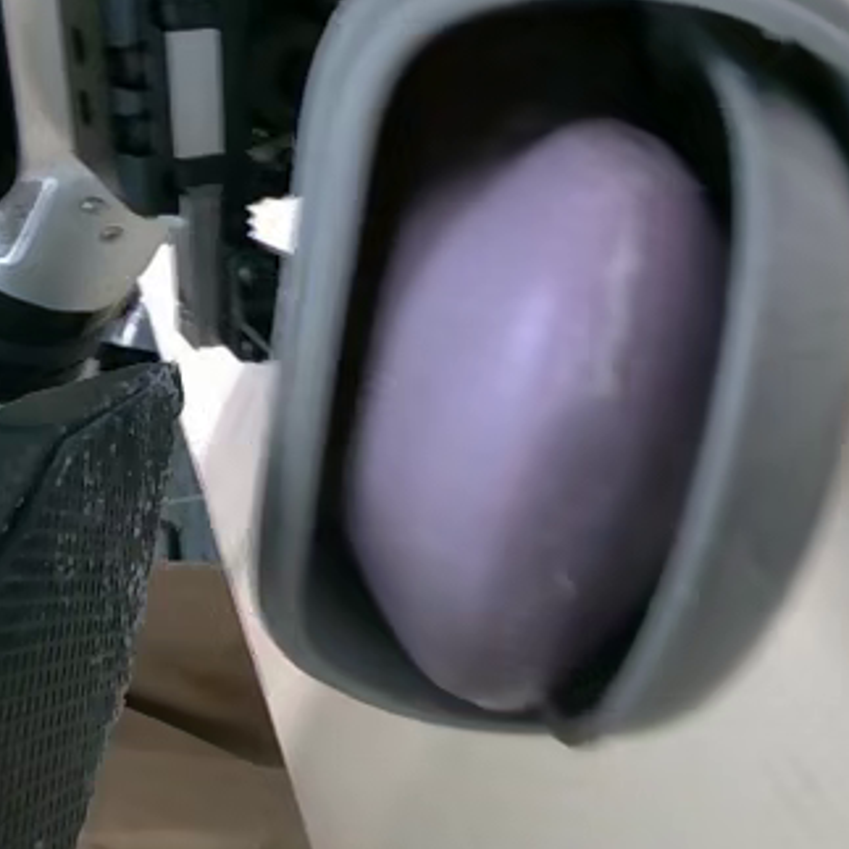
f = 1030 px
Edge to edge, the purple soap bar located at <553, 293> spans 0.023 m.
The estimated length of the purple soap bar located at <553, 293> is 0.040 m.
